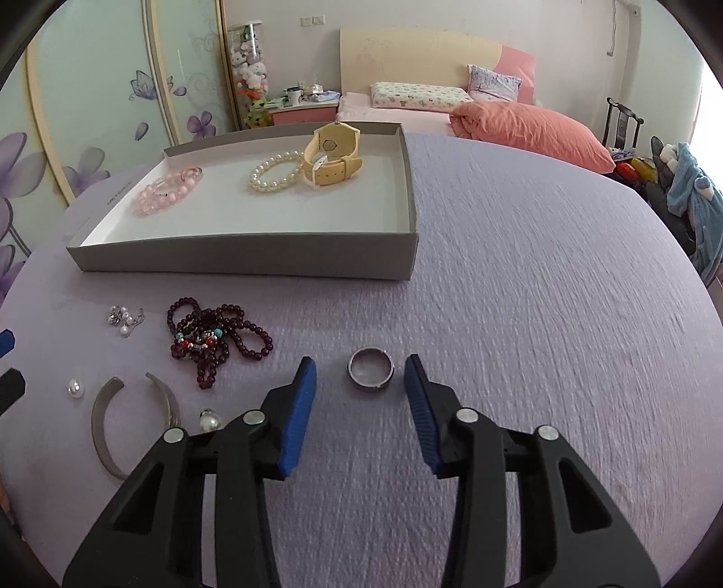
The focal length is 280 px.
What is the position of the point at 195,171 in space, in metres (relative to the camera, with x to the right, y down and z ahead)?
(-0.193, -0.142, 0.261)

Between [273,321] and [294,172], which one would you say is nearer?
[273,321]

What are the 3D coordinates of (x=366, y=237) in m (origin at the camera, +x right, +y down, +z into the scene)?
(0.003, -0.027, 0.135)

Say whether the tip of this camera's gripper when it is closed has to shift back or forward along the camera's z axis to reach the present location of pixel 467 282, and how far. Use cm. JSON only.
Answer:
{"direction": "forward", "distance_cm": 3.2}

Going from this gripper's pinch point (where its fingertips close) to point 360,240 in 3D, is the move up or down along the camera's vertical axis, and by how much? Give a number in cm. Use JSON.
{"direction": "up", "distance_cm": 6.3}

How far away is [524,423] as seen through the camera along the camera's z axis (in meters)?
0.106

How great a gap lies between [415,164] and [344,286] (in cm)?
18.0

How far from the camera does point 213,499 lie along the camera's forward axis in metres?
0.086

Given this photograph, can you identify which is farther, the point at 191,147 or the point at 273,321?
the point at 191,147

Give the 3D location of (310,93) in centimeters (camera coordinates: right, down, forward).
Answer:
(-35.2, -138.9, 155.7)

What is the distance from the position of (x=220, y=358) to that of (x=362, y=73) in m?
2.118

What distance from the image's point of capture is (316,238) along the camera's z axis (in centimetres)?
13.7

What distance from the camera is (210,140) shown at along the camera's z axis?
281 mm

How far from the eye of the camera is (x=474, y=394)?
0.118 m

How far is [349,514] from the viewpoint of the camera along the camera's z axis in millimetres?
86

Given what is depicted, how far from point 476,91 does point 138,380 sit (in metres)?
2.210

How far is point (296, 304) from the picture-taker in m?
0.153

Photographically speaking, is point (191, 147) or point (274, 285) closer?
point (274, 285)

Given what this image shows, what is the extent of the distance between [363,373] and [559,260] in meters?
0.171

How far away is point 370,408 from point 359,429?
0.036ft

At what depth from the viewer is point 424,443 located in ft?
0.254

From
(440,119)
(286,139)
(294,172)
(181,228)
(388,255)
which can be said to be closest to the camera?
(388,255)

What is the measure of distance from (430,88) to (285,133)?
5.682 ft

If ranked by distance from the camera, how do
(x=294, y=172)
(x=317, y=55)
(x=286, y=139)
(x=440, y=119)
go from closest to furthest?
(x=294, y=172), (x=286, y=139), (x=440, y=119), (x=317, y=55)

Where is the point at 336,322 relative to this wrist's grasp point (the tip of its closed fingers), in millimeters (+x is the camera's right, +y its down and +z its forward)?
(-14, -21, 16)

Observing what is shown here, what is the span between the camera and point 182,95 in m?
1.079

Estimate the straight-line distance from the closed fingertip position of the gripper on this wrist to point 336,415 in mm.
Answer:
25
